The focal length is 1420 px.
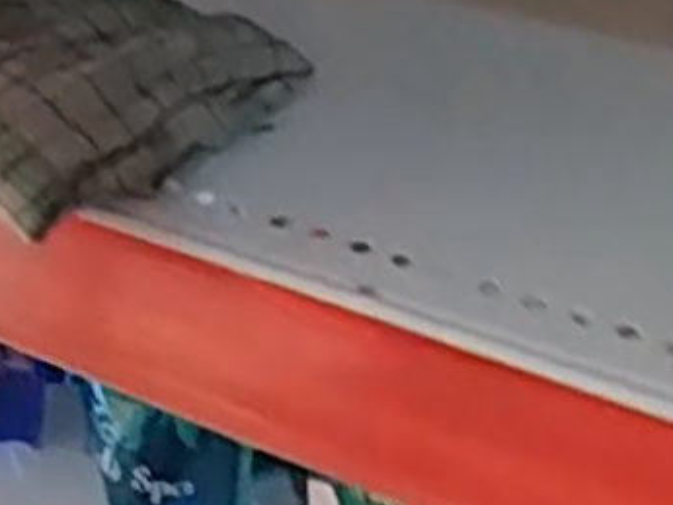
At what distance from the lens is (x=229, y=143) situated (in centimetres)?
41.6

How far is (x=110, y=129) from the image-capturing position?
39.1 cm

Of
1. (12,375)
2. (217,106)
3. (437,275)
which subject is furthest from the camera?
(12,375)

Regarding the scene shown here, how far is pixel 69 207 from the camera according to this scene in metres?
0.381

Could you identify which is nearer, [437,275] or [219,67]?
[437,275]

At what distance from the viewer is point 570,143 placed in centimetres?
44.9

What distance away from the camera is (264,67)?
435 mm

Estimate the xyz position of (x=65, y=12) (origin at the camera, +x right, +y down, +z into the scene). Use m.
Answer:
(-0.081, -0.072, 0.431)

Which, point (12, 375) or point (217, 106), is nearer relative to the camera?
point (217, 106)

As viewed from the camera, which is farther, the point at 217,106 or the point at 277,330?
the point at 217,106

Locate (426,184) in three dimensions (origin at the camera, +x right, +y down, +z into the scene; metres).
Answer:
(0.027, -0.020, 0.423)

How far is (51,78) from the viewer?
1.298 ft

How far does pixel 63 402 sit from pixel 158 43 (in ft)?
0.652

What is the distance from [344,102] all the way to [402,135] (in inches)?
0.85

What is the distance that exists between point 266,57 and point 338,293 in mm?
102

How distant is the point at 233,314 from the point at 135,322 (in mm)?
34

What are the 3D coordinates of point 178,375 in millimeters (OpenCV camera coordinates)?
(-44, 34, 401)

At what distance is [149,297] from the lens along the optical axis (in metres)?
0.389

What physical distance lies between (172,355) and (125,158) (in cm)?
5.6

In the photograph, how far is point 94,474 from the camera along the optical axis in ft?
1.780

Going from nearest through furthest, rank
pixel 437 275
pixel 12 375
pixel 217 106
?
pixel 437 275 → pixel 217 106 → pixel 12 375

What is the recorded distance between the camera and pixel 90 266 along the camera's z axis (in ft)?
1.285

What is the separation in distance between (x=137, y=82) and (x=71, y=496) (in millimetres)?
207
